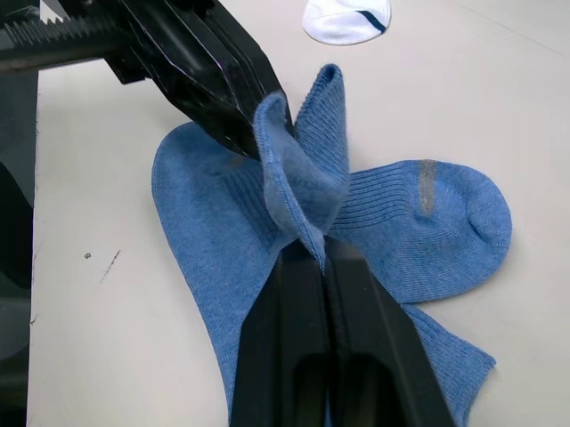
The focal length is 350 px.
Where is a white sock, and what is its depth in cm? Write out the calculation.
Pixel: (331, 21)
Endpoints: (303, 22), (388, 22)
Span in pixels = 388 − 303 = 85 px
True span ≈ 7.8 cm
Distance from the camera = focal length × true span ÷ span in pixels = 350 × 7.8 ÷ 85 = 32.1 cm
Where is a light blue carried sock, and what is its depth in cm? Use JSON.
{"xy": [226, 240], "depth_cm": 17.3}
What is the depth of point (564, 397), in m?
0.129
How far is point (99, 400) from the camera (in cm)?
14.4
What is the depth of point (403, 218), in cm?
16.9
